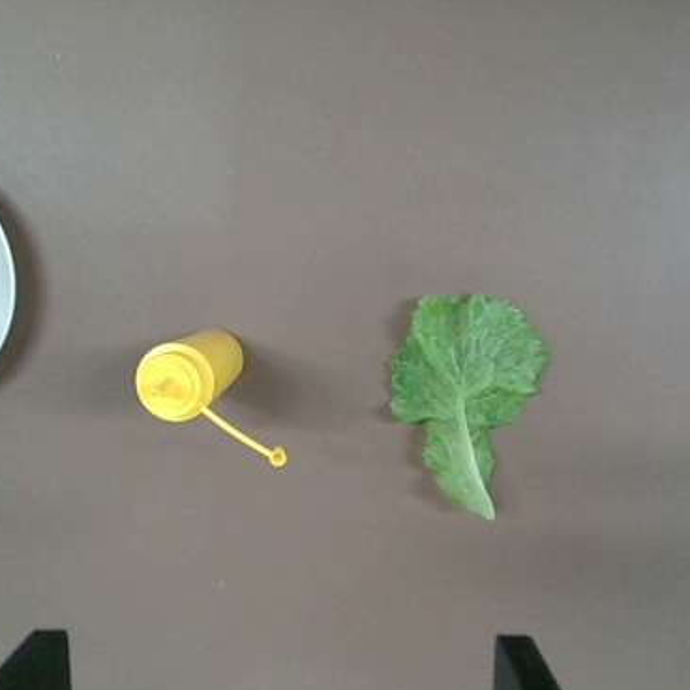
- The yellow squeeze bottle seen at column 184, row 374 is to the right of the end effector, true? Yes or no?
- no
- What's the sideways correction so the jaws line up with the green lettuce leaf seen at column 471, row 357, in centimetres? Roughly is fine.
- right 12 cm
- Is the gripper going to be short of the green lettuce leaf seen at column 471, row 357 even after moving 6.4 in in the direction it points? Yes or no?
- yes
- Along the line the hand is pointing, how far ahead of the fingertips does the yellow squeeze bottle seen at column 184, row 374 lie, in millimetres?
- ~267 mm
